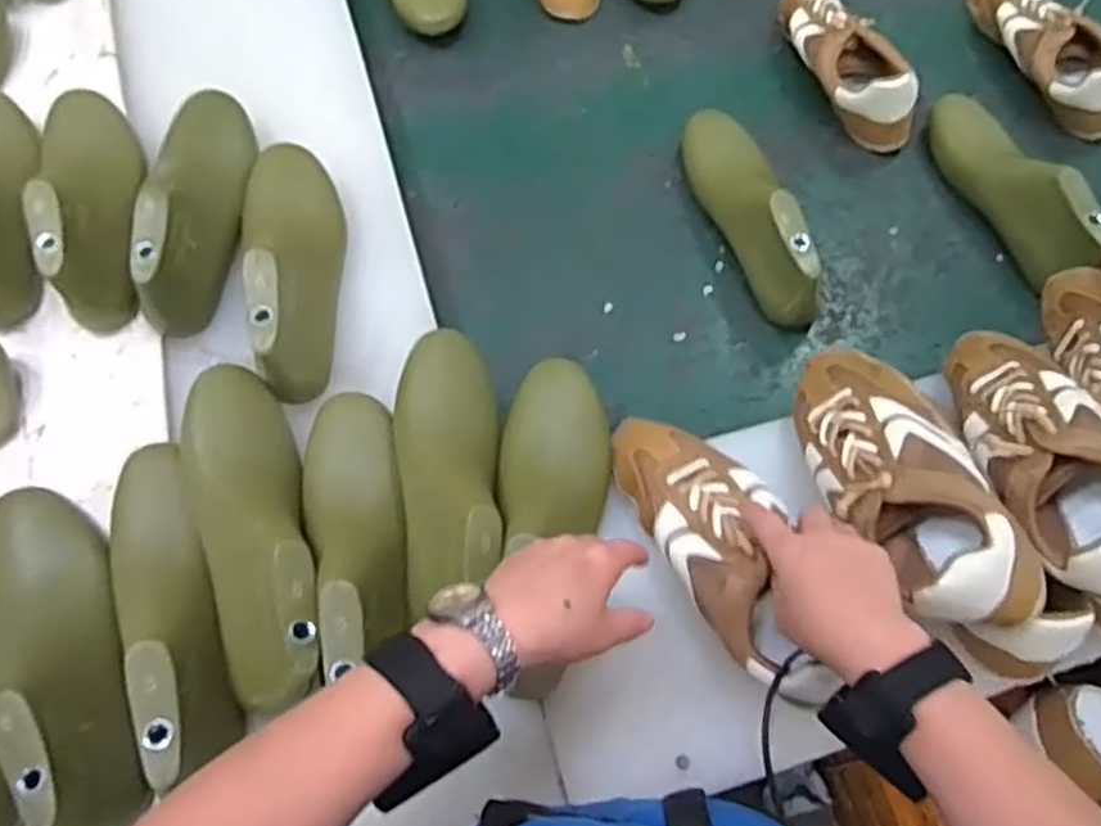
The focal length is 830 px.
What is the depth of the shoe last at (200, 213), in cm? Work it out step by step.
Opposite edges: (221, 90), (164, 336)
Actual size ~ 21.7 cm
Size in the image = sqrt((221 - 164)**2 + (336 - 90)**2) = 253 px
Distance = focal length * actual size / size in the image = 830 * 21.7 / 253 = 71.2 cm
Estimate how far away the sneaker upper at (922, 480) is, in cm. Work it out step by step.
Opposite edges: (811, 359), (1019, 623)
Actual size ~ 23.4 cm
Size in the image = sqrt((1019 - 811)**2 + (623 - 359)**2) = 336 px
Distance = focal length * actual size / size in the image = 830 * 23.4 / 336 = 57.8 cm
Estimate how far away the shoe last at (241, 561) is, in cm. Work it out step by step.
Opposite edges: (217, 364), (287, 708)
Actual size ~ 23.9 cm
Size in the image = sqrt((287 - 217)**2 + (708 - 364)**2) = 351 px
Distance = focal length * actual size / size in the image = 830 * 23.9 / 351 = 56.5 cm
